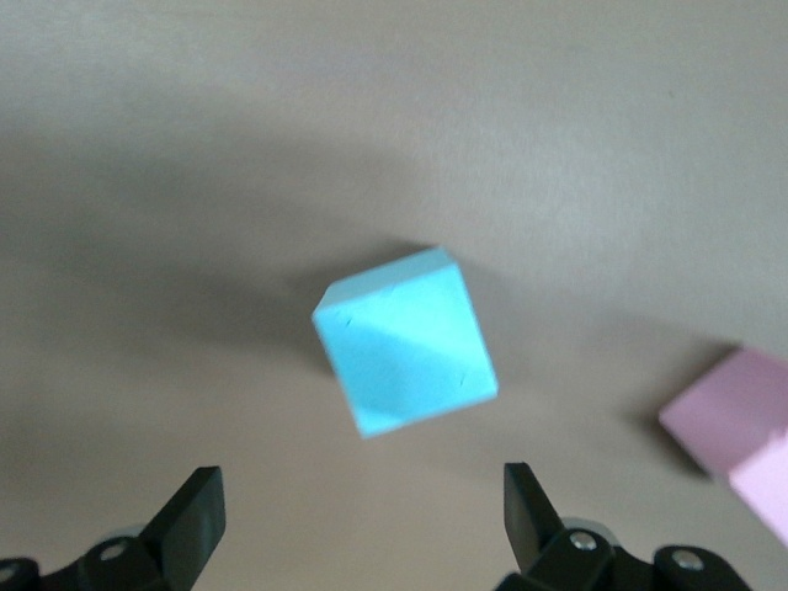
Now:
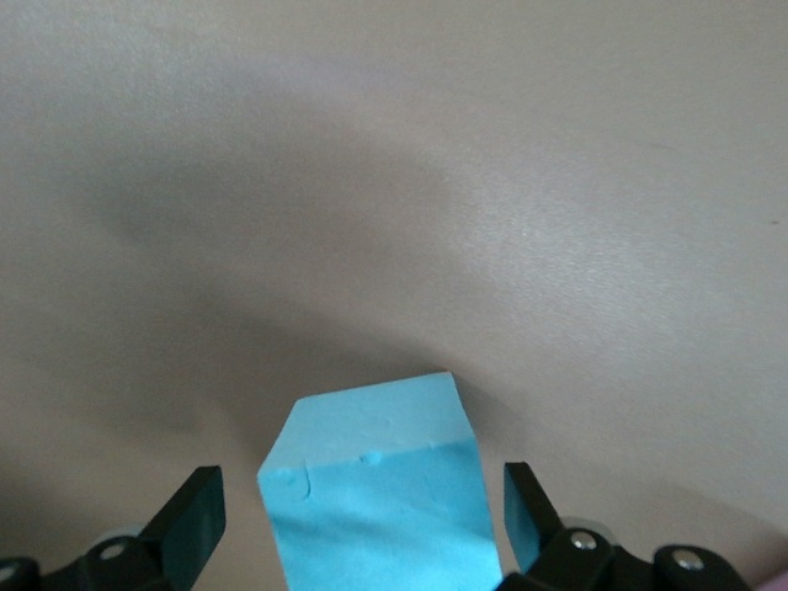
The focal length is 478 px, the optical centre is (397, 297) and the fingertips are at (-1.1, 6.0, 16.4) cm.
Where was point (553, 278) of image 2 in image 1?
[508, 163]
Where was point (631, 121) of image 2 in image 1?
[550, 31]
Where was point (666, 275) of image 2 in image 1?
[594, 147]
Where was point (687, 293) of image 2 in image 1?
[612, 159]
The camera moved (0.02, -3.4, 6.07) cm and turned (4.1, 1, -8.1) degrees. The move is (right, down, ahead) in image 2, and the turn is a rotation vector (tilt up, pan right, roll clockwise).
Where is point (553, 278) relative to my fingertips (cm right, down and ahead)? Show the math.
Same point in image 1: (508, 163)
Lens distortion: small
Corrected for the turn = (508, 163) rotated by (-4.1, -1, 8.1) degrees = (513, 216)
Parallax in y = 216 − 278 = -62 px
Pixels from centre = 216 − 297 = -81 px
Depth = (focal length × move down − pixels from centre × move ahead) / parallax = (478 × (-3.4) − (-81) × 6.07) / (-62) = (-1625.2 − (-491.67)) / (-62) = -1133.53 / (-62) = 18.3 cm
Right of the camera = (x − centre x) × depth / focal length = (553 − 397) × 18.3 / 478 = 6.0 cm
Down from the camera = (y − centre y) × depth / focal length = (278 − 297) × 18.3 / 478 = -0.7 cm
From the fingertips = (right, down, depth) − fingertips = (6.0, -0.7, 18.3) − (-1.1, 6.0, 16.4) = (7.1, -6.7, 1.9) cm
Would closing now pinch that exact spot? no
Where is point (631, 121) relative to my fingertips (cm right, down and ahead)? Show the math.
Same point in image 1: (550, 31)
Lens distortion: small
Corrected for the turn = (550, 31) rotated by (-4.1, -1, 8.1) degrees = (568, 98)
Parallax in x = 568 − 631 = -63 px
Pixels from centre = 568 − 397 = 171 px
Depth = (focal length × move right − pixels from centre × move ahead) / parallax = (478 × 0.02 − 171 × 6.07) / (-63) = (9.56 − 1037.97) / (-63) = -1028.41 / (-63) = 16.3 cm
Right of the camera ≈ 8.1 cm
Down from the camera ≈ -6.1 cm
From the fingertips = (right, down, depth) − fingertips = (8.1, -6.1, 16.3) − (-1.1, 6.0, 16.4) = (9.2, -12.1, -0.1) cm
Would closing now pinch that exact spot? no
